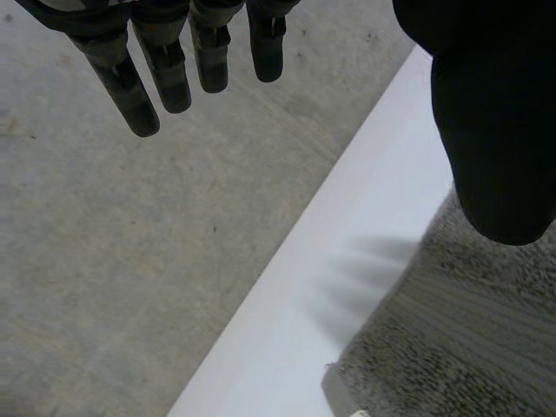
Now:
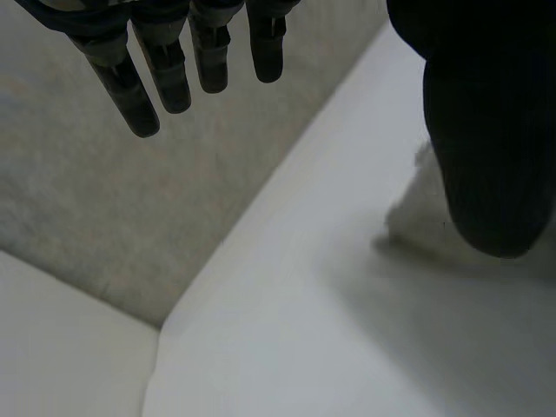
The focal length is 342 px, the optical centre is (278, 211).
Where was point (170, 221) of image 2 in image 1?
[151, 307]
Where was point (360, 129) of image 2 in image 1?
[417, 158]
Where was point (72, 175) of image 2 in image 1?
[19, 249]
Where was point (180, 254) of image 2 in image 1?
[163, 354]
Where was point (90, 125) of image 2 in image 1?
[50, 184]
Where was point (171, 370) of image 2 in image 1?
out of view
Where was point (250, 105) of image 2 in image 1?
[253, 155]
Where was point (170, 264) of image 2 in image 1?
[150, 369]
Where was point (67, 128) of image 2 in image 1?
[18, 188]
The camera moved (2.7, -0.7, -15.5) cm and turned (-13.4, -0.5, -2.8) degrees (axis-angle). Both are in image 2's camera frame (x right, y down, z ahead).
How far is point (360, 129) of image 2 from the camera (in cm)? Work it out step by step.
Same point in image 1: (417, 158)
Lens distortion: small
With the camera's turn undone = (417, 158) rotated by (13.4, 0.5, 2.8) degrees = (434, 79)
Parallax in x = 434 - 360 = 74 px
Pixels from centre = 434 - 278 = 156 px
Depth = (focal length * move right - pixels from centre * move ahead) / parallax = (342 * 2.7 - 156 * (-15.5)) / 74 = (923.4 - (-2418)) / 74 = 3341.4 / 74 = 45.2 cm
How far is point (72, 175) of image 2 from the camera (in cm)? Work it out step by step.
Same point in image 1: (19, 249)
Lens distortion: small
With the camera's turn undone = (19, 249) rotated by (13.4, 0.5, 2.8) degrees = (23, 156)
Parallax in x = 23 - 72 = -49 px
Pixels from centre = 23 - 278 = -255 px
Depth = (focal length * move right - pixels from centre * move ahead) / parallax = (342 * 2.7 - (-255) * (-15.5)) / (-49) = (923.4 - 3952.5) / (-49) = -3029.1 / (-49) = 61.8 cm
